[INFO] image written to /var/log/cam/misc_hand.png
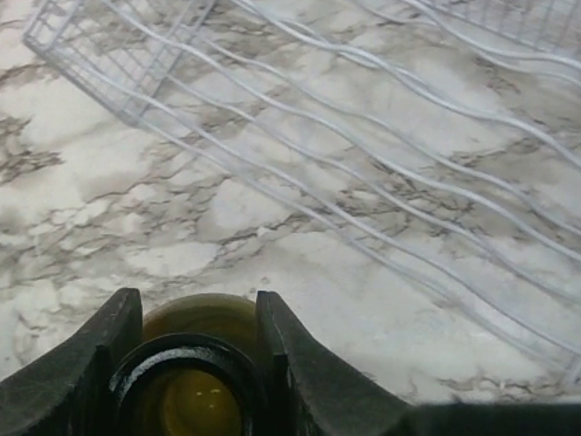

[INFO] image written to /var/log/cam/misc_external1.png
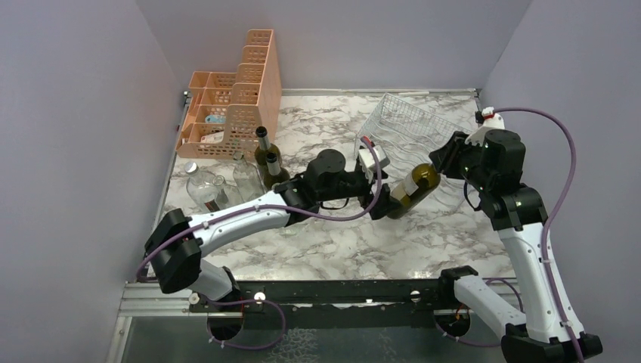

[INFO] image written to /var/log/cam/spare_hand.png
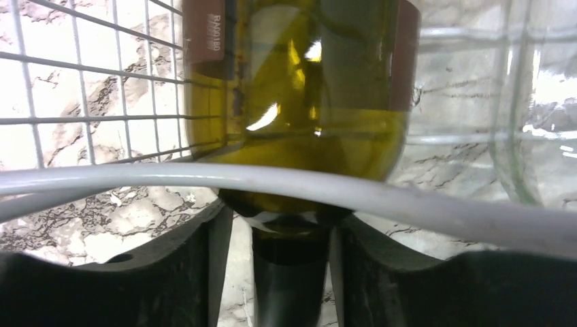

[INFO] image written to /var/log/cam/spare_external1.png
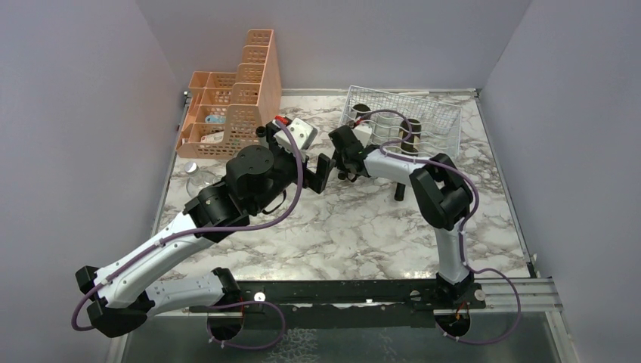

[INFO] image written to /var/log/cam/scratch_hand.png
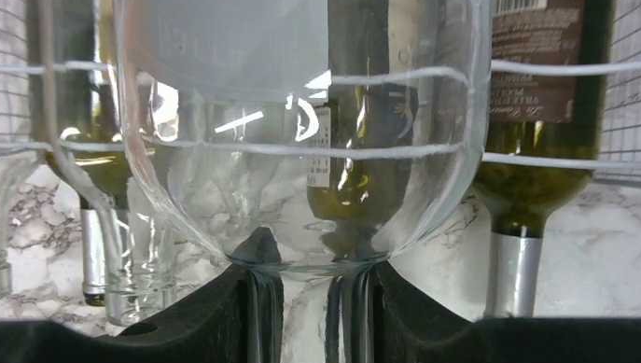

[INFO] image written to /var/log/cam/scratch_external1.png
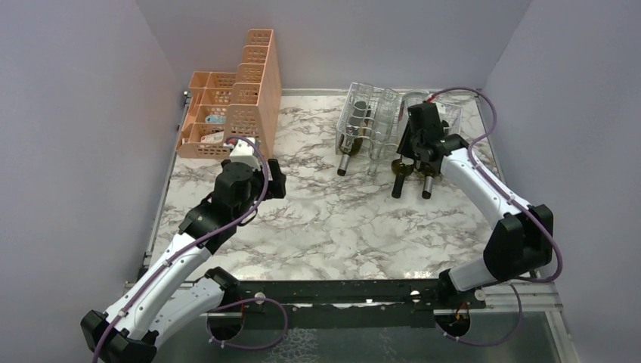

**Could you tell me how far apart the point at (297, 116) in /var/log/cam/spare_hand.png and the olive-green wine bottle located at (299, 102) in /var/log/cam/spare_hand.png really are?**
0.4 centimetres

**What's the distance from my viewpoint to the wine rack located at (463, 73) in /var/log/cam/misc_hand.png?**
44.3 centimetres

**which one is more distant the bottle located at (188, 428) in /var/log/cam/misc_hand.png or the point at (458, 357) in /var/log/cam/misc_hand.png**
the point at (458, 357) in /var/log/cam/misc_hand.png

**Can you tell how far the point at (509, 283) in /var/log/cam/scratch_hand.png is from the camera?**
23.1 centimetres

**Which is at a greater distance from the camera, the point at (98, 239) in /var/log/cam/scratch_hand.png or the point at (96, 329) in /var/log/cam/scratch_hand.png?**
the point at (96, 329) in /var/log/cam/scratch_hand.png

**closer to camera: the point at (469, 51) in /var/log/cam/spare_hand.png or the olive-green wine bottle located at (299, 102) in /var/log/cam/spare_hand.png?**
the olive-green wine bottle located at (299, 102) in /var/log/cam/spare_hand.png

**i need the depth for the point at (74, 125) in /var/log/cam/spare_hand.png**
18.6 centimetres

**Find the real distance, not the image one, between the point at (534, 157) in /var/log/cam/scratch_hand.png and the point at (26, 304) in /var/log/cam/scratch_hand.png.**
41.6 centimetres

